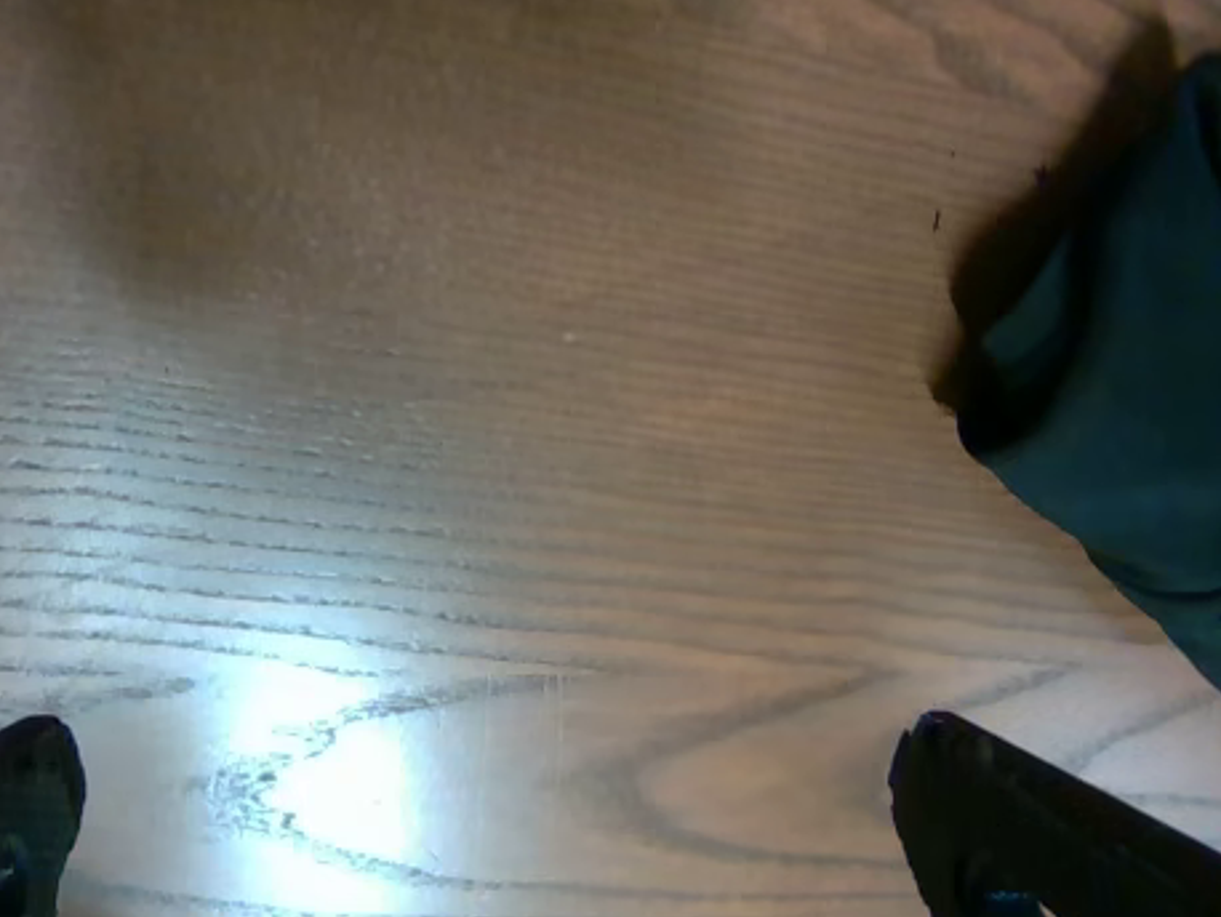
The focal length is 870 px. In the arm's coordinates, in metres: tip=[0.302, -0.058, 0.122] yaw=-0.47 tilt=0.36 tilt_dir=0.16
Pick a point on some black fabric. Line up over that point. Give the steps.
Black fabric: pixel (1153, 422)
Where the gripper would land: (335, 464)
Error right in the picture ~ 0.225 m
Error up in the picture ~ 0.007 m
Picture right, in the arm's axes = (cos(yaw), sin(yaw)) = (cos(-0.47), sin(-0.47)) = (0.892, -0.453)
Picture up, in the arm's axes = (-sin(yaw), cos(yaw)) = (0.453, 0.892)
Move = error right * picture right + error up * picture up = 0.225 * (0.892, -0.453) + 0.007 * (0.453, 0.892) = (0.204, -0.096) m
Target = tip + move = (0.302, -0.058) + (0.204, -0.096) = (0.506, -0.154) m
Length of the move = sqrt(0.204**2 + (-0.096)**2) = 0.225 m
Lined up to begin with (within 0.02 m)? 0.225 >= 0.02, so no
